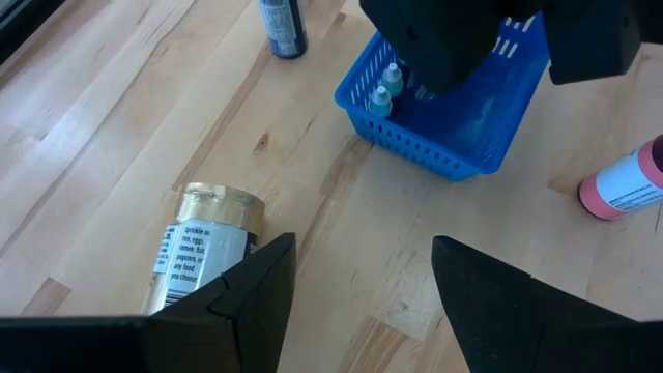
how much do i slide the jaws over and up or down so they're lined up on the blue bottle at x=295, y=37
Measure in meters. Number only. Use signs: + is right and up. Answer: (-0.044, 0.080)
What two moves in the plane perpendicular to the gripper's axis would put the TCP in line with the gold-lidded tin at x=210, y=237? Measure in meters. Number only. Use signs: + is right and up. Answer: (-0.082, -0.037)
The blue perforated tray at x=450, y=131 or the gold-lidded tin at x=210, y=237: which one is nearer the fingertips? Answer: gold-lidded tin
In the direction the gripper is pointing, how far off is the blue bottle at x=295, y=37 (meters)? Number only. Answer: 0.215
